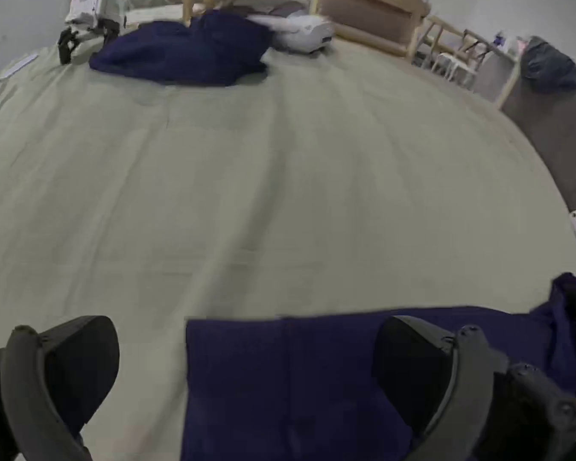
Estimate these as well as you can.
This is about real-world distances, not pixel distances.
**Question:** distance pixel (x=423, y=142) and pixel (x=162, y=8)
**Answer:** That's roughly 124.6 centimetres.

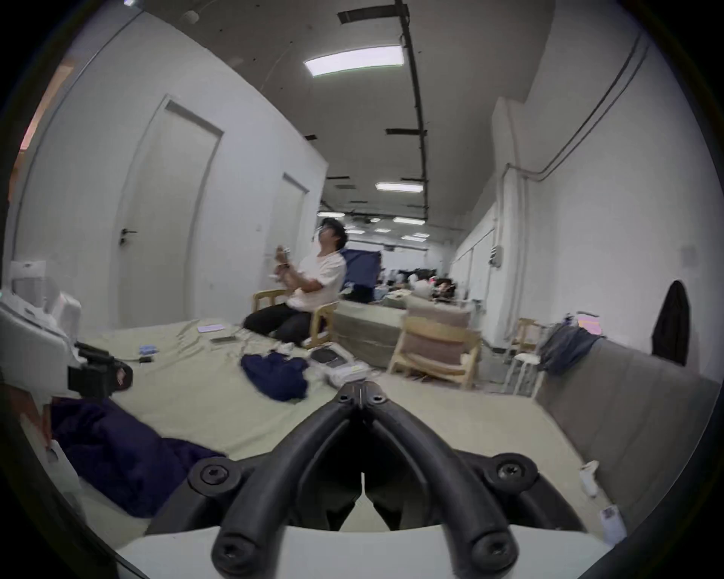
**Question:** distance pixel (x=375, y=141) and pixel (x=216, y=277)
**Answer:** That's roughly 622.1 centimetres.

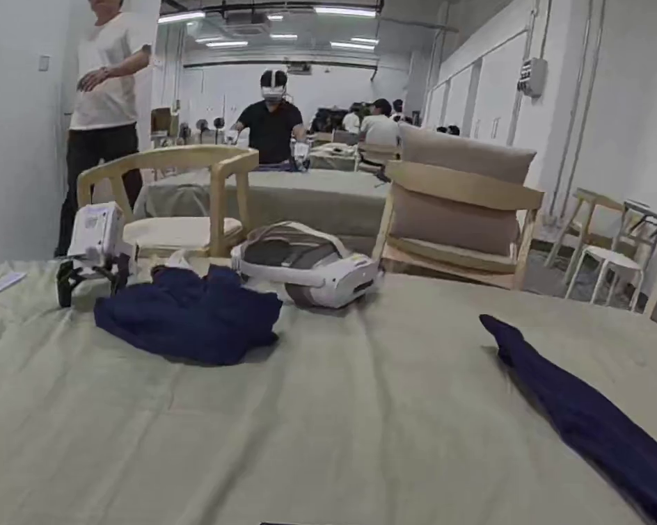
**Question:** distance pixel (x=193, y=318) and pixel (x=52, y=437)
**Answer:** That's roughly 24.5 centimetres.

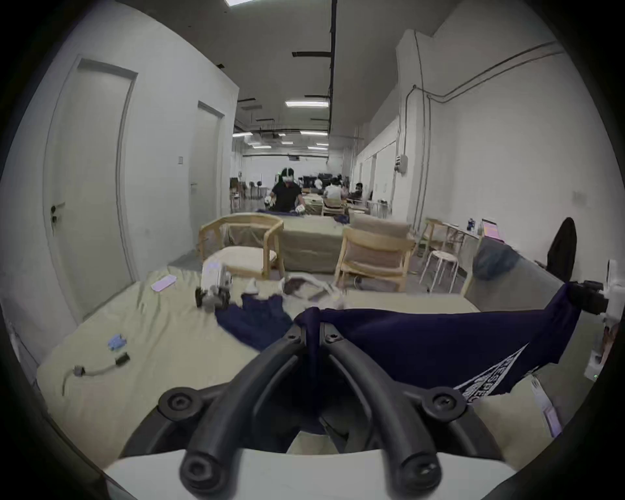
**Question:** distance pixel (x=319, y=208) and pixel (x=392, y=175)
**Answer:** That's roughly 203.5 centimetres.

